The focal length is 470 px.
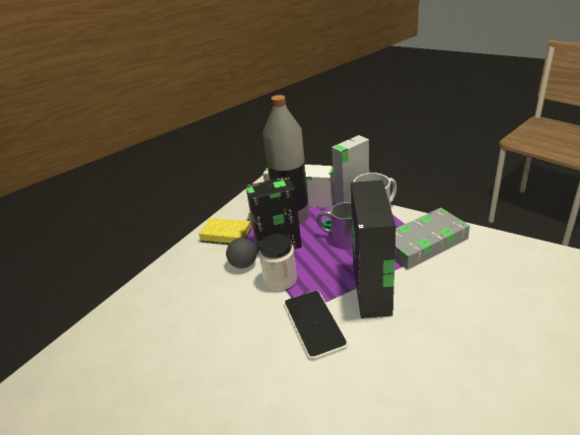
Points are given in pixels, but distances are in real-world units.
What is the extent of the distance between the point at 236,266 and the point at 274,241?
0.418ft

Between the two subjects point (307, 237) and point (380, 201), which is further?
point (307, 237)

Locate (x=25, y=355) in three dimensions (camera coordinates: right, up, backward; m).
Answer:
(-1.075, -0.563, -2.020)

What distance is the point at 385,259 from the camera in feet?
2.63

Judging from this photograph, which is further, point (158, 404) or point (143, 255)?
point (143, 255)

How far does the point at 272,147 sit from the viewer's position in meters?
1.05

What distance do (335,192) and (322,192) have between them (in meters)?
0.04

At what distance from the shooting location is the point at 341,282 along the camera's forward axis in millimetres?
973

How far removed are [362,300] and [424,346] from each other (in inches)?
5.35

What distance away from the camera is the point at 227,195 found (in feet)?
9.55

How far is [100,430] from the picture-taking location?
2.494ft

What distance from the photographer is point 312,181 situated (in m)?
1.18

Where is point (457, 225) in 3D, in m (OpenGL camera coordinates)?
(0.375, -0.018, -1.028)

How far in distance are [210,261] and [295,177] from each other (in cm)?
27.1

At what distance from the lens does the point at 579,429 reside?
659 mm

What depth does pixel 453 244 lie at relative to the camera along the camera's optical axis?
1.02 metres
